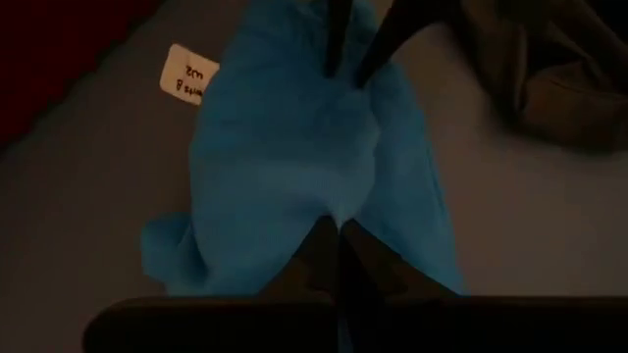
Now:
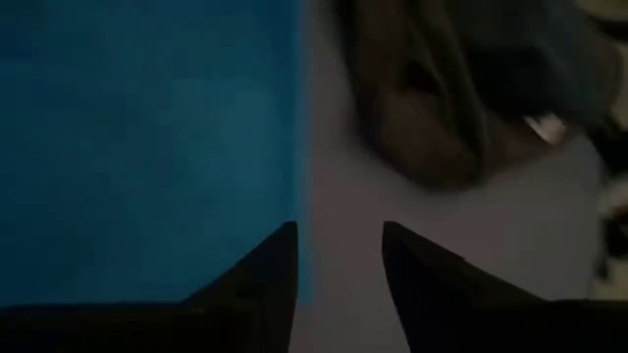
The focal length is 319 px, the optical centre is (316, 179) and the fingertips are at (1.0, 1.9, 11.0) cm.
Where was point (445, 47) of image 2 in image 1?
[568, 13]
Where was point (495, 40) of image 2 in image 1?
out of view
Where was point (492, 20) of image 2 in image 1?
out of view
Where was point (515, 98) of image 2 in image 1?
out of view
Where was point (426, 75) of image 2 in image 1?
[555, 46]
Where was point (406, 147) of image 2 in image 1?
[555, 119]
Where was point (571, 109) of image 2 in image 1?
out of view
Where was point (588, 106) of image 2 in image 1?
out of view
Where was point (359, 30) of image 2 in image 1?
[475, 37]
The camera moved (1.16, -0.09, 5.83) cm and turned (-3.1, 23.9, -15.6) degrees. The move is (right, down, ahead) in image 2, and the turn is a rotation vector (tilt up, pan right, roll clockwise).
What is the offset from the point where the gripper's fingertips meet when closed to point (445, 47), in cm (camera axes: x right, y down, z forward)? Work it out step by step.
Match in image 1: (568, 13)
Lens distortion: small
Corrected for the turn = (568, 13) rotated by (3.1, -23.9, 15.6) degrees = (430, 73)
Parallax in y = 73 - 47 = 26 px
Pixels from centre = 73 - 179 = -106 px
Depth = (focal length * move down - pixels from centre * move ahead) / parallax = (319 * (-0.09) - (-106) * 5.83) / 26 = (-28.71 - (-617.98)) / 26 = 589.27 / 26 = 22.7 cm
Right of the camera ≈ 9.3 cm
Down from the camera ≈ -9.5 cm
Offset = (right, down, depth) - fingertips = (9.3, -9.5, 22.7) - (1.0, 1.9, 11.0) = (8.3, -11.4, 11.7) cm
Between the fingers? no
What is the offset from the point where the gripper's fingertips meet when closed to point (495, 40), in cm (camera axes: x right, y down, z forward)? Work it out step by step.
Match in image 1: out of view, so can't triangulate
Depth ≈ 22.7 cm
Right of the camera ≈ 12.9 cm
Down from the camera ≈ -10.0 cm
Offset = (right, down, depth) - fingertips = (12.9, -10.0, 22.7) - (1.0, 1.9, 11.0) = (11.9, -11.9, 11.7) cm
Between the fingers? no
